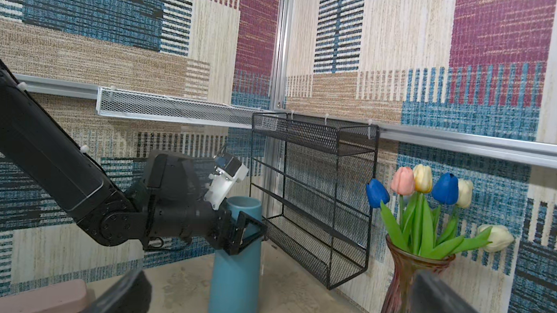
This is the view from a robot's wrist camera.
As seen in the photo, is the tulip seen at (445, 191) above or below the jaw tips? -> above
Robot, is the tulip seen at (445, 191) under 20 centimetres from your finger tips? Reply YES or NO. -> NO
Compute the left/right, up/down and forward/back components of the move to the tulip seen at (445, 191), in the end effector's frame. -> right: 24.2 centimetres; down: 16.1 centimetres; forward: 25.4 centimetres
